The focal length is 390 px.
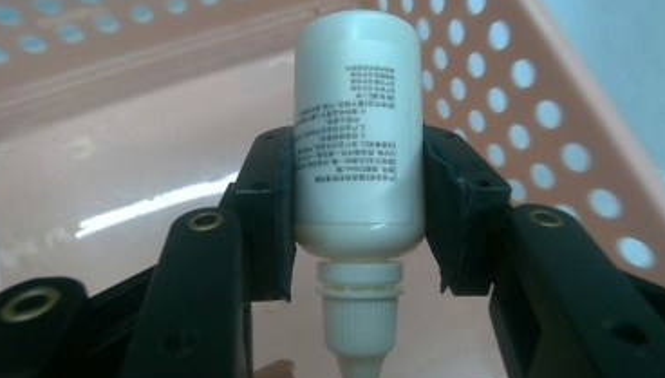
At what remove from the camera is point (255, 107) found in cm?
18.6

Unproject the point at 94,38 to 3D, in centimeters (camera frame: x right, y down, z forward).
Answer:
(-10.4, -6.6, 17.0)

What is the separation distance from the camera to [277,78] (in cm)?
19.1

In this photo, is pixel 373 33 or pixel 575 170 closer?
pixel 373 33

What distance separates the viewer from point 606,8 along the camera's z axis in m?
0.213

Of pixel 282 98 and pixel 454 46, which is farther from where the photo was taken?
pixel 282 98

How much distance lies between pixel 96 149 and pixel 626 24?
27.7 cm

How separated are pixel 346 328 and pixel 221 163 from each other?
10.8 cm

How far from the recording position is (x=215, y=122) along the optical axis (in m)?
0.182

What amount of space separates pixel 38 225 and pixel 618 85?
0.924ft

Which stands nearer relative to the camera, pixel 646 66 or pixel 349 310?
pixel 349 310

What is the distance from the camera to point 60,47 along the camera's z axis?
168 mm

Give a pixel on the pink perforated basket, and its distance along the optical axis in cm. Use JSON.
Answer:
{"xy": [530, 103], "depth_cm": 12.3}

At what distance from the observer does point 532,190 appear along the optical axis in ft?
0.446

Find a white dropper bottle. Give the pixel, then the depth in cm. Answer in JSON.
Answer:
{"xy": [358, 122], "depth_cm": 8.6}

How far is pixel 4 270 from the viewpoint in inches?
6.16

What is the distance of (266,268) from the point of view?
76 mm

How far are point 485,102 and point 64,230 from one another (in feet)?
0.577

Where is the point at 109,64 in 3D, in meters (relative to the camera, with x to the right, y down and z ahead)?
(-0.105, -0.059, 0.183)
